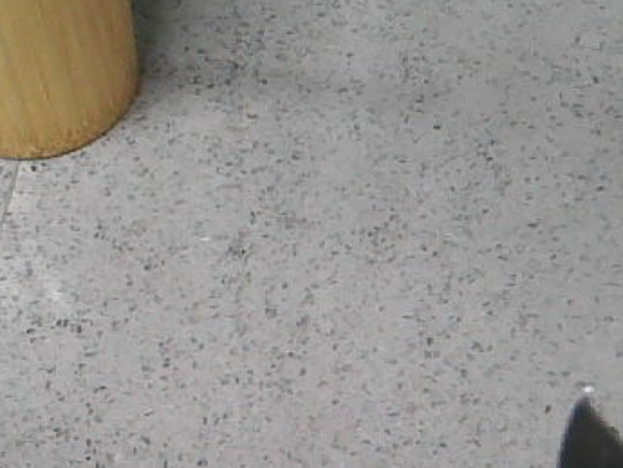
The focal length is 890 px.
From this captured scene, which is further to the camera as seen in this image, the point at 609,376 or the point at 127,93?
the point at 127,93

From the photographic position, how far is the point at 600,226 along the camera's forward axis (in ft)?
1.05

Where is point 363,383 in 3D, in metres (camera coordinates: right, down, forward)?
(0.017, 0.048, 0.283)

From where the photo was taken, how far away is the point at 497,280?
0.31m

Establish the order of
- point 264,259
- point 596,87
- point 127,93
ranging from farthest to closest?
point 596,87 > point 127,93 > point 264,259

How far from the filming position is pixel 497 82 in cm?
35.4

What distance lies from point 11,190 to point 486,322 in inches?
6.81

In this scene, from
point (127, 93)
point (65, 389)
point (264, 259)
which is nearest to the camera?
point (65, 389)

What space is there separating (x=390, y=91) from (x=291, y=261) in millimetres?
86

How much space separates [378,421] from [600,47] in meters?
0.18

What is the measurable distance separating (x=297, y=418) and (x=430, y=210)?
92 mm

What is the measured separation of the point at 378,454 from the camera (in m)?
0.27

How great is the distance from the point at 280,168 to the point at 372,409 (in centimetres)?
9.8

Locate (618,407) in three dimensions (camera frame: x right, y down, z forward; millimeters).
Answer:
(95, 54, 283)

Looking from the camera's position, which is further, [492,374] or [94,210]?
[94,210]

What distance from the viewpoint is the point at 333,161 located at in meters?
0.33

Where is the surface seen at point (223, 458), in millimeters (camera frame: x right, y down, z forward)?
(-27, 68, 268)

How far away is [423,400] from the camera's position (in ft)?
0.92

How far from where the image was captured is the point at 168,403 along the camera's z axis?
0.28 m

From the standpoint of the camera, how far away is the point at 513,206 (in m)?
0.32

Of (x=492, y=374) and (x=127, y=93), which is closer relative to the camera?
(x=492, y=374)

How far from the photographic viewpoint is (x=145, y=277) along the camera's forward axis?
30.0cm

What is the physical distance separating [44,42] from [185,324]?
0.331 ft
